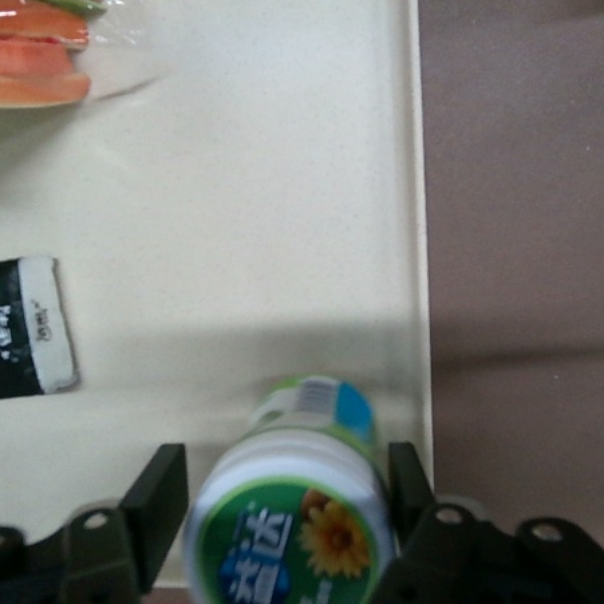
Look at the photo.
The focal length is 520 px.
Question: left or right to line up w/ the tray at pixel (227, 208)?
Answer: I'm going with left.

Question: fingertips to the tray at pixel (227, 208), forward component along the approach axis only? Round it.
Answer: Approx. 6 cm.

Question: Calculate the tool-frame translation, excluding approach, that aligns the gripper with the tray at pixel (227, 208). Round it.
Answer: It's 3 cm to the left and 8 cm up.

